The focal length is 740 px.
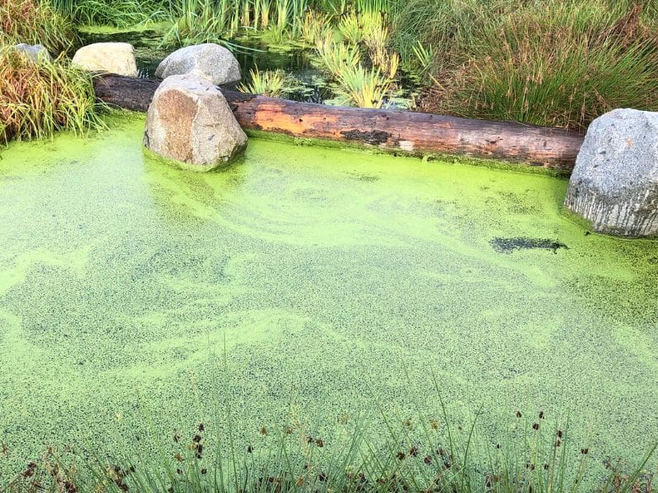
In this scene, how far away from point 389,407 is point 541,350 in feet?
1.86

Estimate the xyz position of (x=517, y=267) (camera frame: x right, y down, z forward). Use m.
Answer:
(0.67, 0.07, 2.70)

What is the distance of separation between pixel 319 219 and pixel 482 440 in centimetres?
128

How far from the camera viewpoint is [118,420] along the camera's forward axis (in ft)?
6.17

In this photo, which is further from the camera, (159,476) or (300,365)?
(300,365)

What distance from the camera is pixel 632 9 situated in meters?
4.06

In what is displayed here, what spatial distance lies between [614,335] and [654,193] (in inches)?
28.1

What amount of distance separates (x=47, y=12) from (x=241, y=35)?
1408 mm

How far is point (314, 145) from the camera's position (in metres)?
3.64

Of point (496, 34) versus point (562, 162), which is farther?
point (496, 34)

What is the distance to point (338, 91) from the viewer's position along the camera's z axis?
4498 millimetres

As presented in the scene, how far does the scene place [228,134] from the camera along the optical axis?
11.0ft

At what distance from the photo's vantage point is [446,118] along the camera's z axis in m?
3.49

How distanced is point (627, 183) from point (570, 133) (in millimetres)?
594

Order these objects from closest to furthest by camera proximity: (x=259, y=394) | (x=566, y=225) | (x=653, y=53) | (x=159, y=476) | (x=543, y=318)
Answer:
(x=159, y=476)
(x=259, y=394)
(x=543, y=318)
(x=566, y=225)
(x=653, y=53)

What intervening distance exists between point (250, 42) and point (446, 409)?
4047 millimetres

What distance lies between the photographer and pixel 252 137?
3694 millimetres

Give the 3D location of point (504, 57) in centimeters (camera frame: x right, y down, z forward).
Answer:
(87, -95, 379)

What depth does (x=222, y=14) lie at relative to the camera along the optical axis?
5.36 meters

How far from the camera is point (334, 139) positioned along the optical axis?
359cm

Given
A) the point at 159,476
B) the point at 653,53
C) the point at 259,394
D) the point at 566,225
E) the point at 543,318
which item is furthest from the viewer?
the point at 653,53

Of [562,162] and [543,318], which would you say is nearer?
[543,318]

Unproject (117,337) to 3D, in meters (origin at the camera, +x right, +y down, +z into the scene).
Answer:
(-0.64, 0.27, 2.20)
